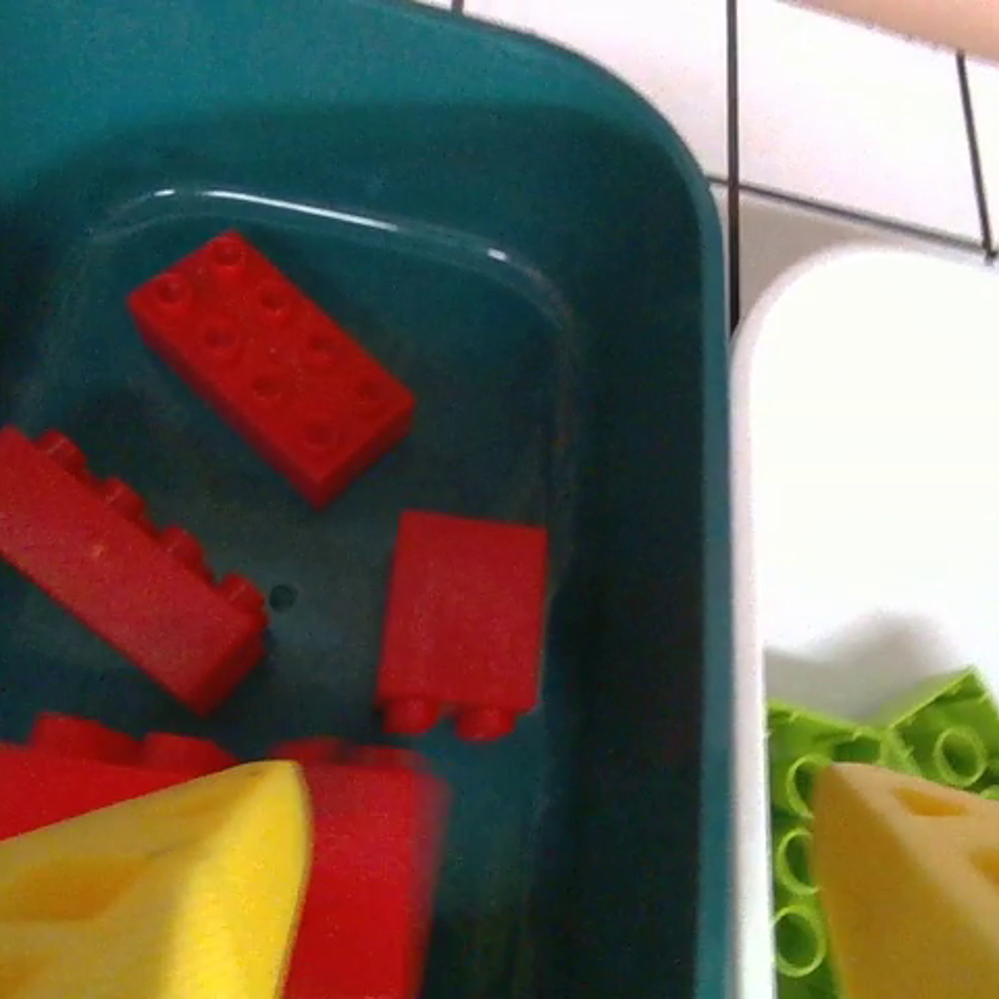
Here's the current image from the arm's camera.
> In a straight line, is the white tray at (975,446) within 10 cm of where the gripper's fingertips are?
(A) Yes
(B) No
B
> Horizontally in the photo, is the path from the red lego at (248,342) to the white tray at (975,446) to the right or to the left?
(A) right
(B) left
A
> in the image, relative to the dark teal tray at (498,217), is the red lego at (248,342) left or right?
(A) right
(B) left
B
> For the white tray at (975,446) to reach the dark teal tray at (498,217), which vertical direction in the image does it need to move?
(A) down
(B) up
B
